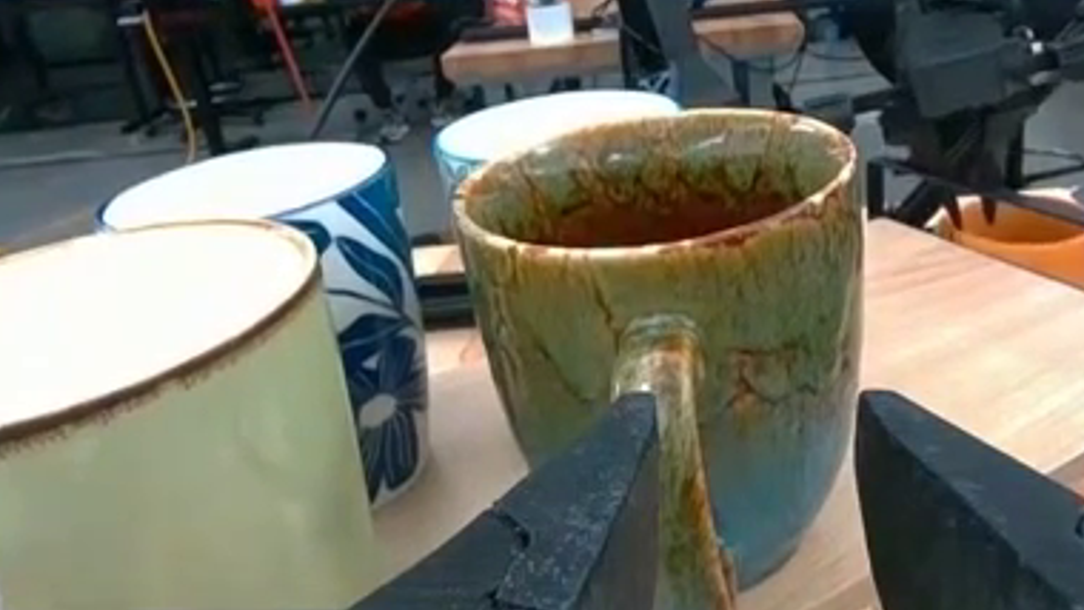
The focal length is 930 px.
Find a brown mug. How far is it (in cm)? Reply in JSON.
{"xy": [725, 269], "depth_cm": 19.1}
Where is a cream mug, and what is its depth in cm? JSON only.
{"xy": [52, 437], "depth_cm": 13.8}
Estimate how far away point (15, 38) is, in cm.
405.5
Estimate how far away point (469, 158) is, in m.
0.290
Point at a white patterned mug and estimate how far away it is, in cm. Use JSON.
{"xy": [318, 189], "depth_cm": 26.2}
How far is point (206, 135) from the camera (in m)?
3.959
